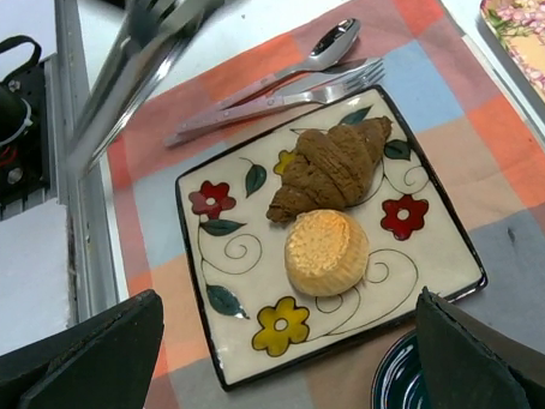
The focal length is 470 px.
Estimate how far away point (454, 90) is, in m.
0.411
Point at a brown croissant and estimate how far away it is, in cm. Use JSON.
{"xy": [327, 168], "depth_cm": 35.8}
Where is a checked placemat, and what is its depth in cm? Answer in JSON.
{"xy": [525, 256], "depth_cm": 34.0}
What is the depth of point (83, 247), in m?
0.471
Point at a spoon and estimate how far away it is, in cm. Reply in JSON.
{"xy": [309, 58], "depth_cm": 46.4}
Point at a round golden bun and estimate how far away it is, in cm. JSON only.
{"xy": [325, 252], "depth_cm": 33.7}
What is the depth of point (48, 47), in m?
0.624
